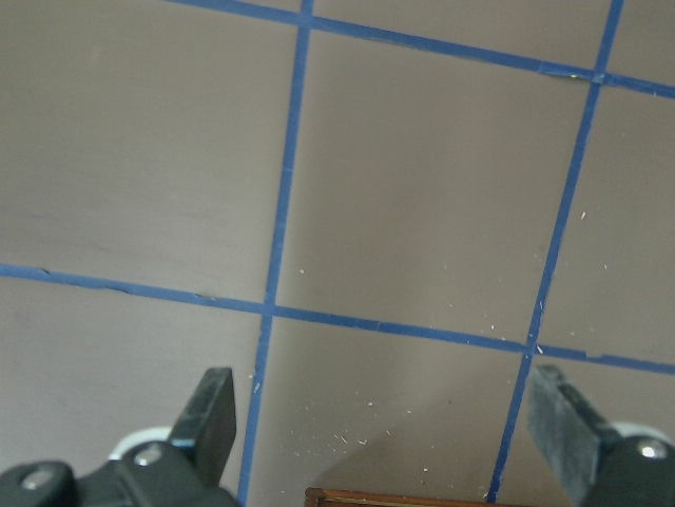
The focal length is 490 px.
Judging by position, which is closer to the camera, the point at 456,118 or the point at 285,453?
the point at 456,118

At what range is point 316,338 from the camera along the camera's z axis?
0.437 m

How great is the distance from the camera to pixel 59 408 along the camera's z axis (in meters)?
0.439

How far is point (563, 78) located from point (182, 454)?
414 mm

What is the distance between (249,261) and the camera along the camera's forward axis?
1.386ft

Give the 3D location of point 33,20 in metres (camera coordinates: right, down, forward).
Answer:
(-0.241, -0.179, 0.379)

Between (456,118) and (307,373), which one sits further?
(307,373)

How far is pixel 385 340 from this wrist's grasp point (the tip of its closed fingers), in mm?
285

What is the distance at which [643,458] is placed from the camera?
9.5 centimetres

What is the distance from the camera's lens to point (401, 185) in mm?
416

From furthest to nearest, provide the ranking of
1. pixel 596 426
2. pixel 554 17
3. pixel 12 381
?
pixel 12 381 > pixel 554 17 > pixel 596 426

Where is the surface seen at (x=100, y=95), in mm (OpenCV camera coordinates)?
(-195, -124, 391)

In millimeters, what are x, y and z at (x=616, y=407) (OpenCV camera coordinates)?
(255, 146, 463)

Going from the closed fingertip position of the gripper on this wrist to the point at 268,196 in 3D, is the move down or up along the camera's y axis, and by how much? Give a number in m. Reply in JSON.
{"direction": "up", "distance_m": 0.085}

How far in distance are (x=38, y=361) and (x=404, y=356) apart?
32.2 centimetres

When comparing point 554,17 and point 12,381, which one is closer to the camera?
point 554,17

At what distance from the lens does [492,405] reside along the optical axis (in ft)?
1.499

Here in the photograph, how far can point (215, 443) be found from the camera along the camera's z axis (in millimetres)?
123

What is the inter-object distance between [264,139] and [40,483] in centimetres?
34.3

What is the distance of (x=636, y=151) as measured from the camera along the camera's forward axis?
42.0cm

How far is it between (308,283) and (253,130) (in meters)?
0.136

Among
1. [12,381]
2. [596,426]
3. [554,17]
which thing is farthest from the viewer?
[12,381]

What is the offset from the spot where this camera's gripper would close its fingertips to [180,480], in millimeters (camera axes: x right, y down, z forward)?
(-41, 2, -70)

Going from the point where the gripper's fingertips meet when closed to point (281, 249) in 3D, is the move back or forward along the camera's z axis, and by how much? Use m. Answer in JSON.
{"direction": "forward", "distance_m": 0.263}

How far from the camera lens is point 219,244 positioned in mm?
418

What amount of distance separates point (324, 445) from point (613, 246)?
31.5cm

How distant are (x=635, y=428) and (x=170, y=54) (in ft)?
1.744
